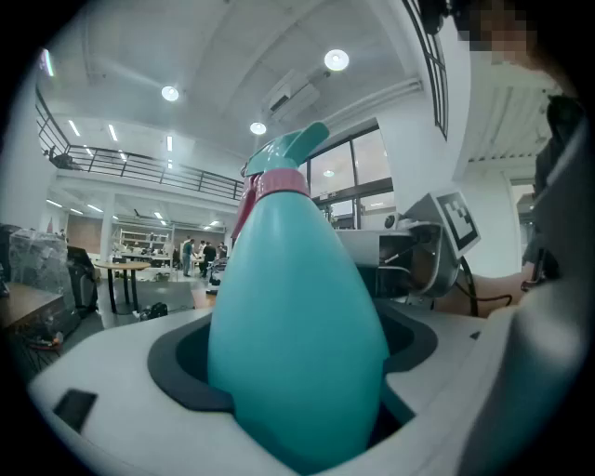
What is the distance between the camera and the spot at (365,224)? (Unit: centimetres) No need to be exact. Don't use digits.
two hundred eighty-seven centimetres

